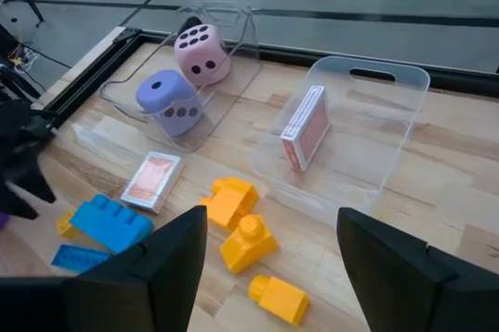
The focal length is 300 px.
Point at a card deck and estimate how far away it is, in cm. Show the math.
Location: (305, 130)
Endpoints: (289, 159), (326, 93)
Span in pixels = √((326 − 289)² + (159 − 93)²) = 76 px
Real span ≈ 9.8 cm
Depth = focal length × real span ÷ span in pixels = 300 × 9.8 ÷ 76 = 38.7 cm
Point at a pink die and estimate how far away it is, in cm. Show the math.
Location: (200, 50)
Endpoints: (189, 28), (213, 83)
Span in pixels = √((213 − 189)² + (83 − 28)²) = 60 px
Real span ≈ 10.8 cm
Depth = focal length × real span ÷ span in pixels = 300 × 10.8 ÷ 60 = 54.0 cm
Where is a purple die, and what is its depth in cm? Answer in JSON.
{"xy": [168, 96], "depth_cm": 45.8}
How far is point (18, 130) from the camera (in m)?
0.361
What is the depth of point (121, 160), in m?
0.532
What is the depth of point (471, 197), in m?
0.320
